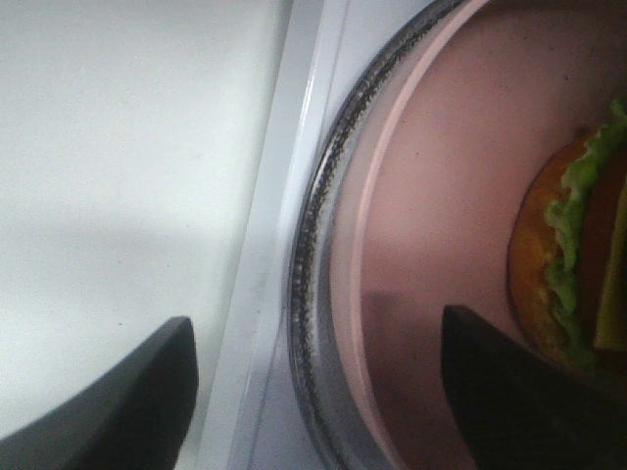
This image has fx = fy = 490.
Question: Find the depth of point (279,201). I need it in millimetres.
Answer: The camera is 161 mm from point (279,201).

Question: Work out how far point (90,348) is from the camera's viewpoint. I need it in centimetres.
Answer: That's 18.4 cm.

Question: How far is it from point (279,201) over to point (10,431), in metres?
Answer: They're about 0.128 m apart.

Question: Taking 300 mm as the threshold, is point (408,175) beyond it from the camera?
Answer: Nope

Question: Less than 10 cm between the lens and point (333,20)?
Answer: Nope

